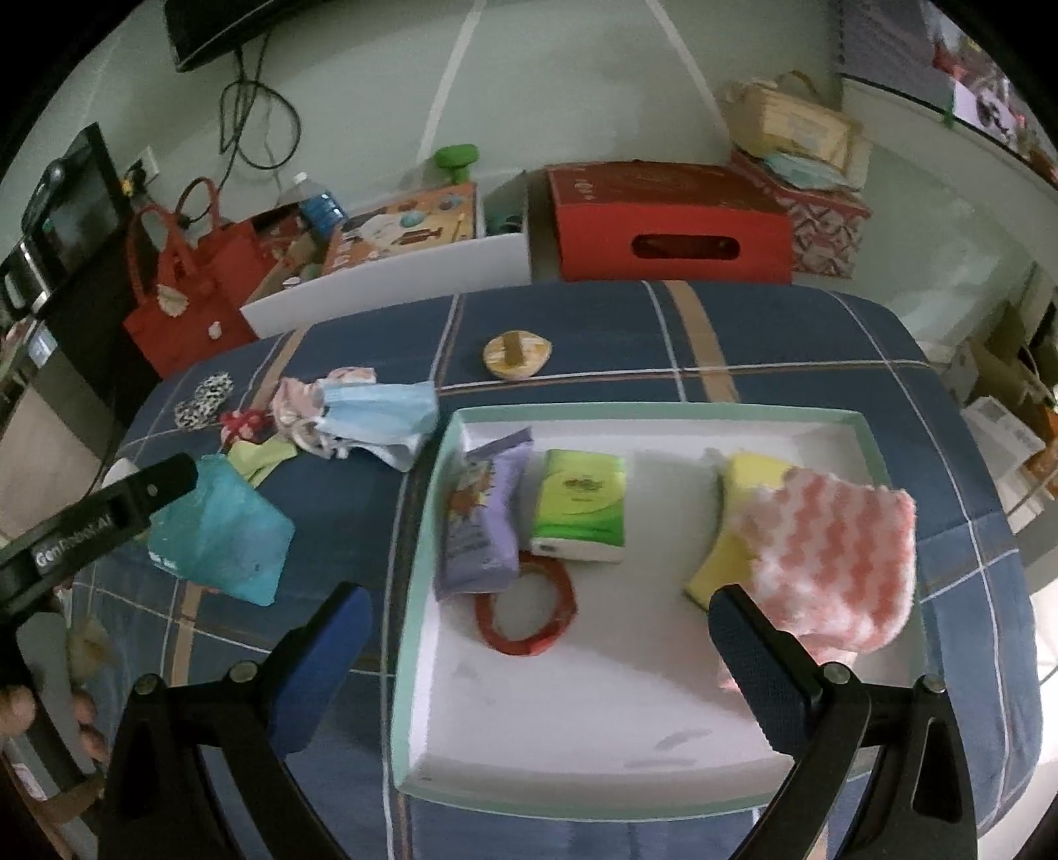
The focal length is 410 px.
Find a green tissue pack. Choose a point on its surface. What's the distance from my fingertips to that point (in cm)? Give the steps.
Where the fingertips would meet: pixel (538, 579), depth ~ 12.9 cm
Green tissue pack: pixel (582, 506), depth ~ 21.3 cm
Forward = object depth - fingertip depth = 21.3 - 12.9 = 8.4 cm
Right of the fingertips ~ 2.4 cm
Down from the fingertips ~ -1.6 cm
Distance = sqrt(forward**2 + right**2 + down**2) = sqrt(8.4**2 + 2.4**2 + (-1.6)**2) = 8.9 cm
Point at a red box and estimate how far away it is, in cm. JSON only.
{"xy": [668, 223], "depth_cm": 42.9}
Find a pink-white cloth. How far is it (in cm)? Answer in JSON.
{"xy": [834, 556], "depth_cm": 13.5}
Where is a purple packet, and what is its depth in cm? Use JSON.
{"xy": [482, 522], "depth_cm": 20.8}
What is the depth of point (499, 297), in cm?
39.7
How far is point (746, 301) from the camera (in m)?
0.355
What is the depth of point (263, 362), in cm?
40.1
